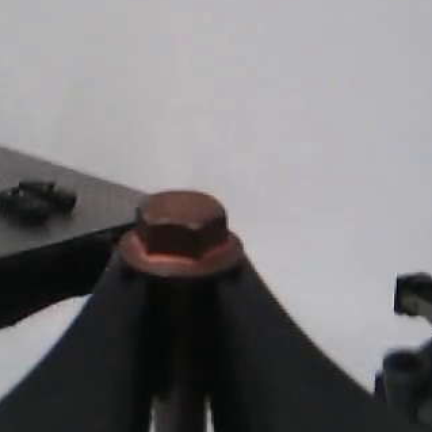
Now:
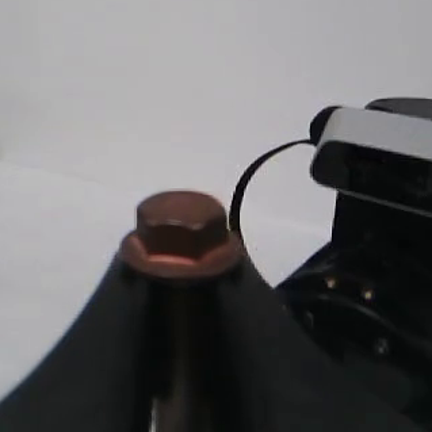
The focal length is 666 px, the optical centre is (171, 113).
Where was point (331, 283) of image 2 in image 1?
moved
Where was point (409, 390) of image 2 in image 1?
moved
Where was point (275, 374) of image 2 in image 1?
on the gripper
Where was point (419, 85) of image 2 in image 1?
out of view
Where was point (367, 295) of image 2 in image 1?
moved
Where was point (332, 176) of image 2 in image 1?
moved
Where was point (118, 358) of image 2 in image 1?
on the gripper
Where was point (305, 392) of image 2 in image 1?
on the gripper
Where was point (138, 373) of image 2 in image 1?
on the gripper
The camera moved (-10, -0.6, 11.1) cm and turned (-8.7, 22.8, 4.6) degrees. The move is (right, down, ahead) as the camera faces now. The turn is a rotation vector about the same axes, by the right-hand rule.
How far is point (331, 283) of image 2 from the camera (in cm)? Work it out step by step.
Match in image 1: it moved, so can't triangulate
Depth ~ 21.3 cm
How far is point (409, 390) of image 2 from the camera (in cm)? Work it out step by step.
Match in image 1: it moved, so can't triangulate
Depth ~ 18.8 cm
